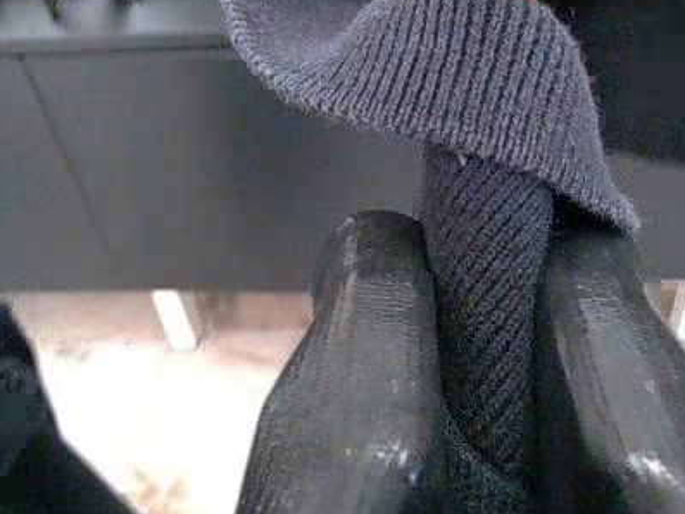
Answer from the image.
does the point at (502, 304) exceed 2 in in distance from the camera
Yes
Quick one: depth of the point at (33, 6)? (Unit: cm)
Approximately 71.2 cm
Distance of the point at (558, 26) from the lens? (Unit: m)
Approximately 0.071 m
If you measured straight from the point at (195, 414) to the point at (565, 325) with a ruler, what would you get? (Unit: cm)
Approximately 99.3 cm
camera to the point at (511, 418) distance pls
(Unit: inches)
Approximately 2.8 in
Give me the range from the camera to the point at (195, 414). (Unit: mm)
Approximately 1012 mm
